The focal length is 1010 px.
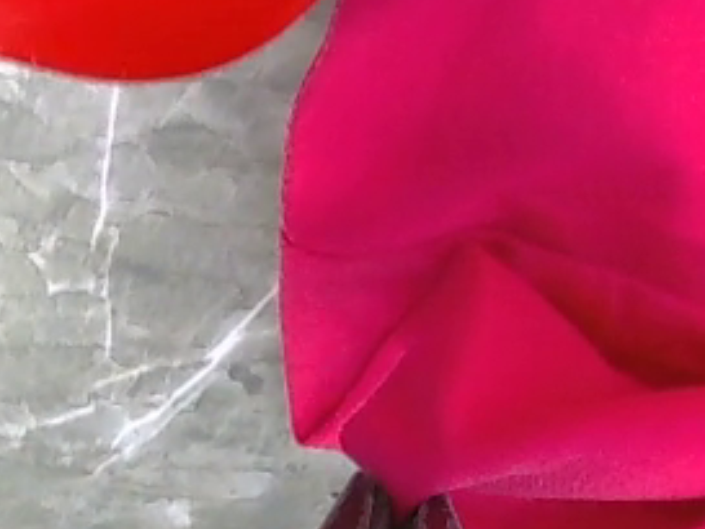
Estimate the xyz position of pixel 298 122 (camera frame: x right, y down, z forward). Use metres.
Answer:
(-0.009, -0.023, 0.174)

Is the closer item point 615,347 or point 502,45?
point 502,45

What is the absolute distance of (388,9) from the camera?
16.4cm

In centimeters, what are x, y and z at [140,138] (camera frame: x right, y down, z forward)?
(-3.5, -2.1, 17.7)

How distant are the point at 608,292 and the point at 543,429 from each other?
0.031m

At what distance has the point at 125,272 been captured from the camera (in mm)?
191

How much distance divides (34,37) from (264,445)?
0.465ft

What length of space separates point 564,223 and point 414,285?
0.100 ft

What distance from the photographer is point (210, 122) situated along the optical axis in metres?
0.177

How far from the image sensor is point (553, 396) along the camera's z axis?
18.8 centimetres

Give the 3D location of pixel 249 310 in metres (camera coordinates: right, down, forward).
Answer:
(-0.020, 0.009, 0.197)

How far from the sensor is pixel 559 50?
17.1 centimetres

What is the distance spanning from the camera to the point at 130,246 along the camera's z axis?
0.188 meters

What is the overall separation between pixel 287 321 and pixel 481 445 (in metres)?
0.043

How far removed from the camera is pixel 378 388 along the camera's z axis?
0.196 m

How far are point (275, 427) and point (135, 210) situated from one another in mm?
57

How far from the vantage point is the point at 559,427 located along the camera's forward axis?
0.186m

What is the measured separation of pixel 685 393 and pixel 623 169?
48 millimetres

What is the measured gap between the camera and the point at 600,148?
0.182 m
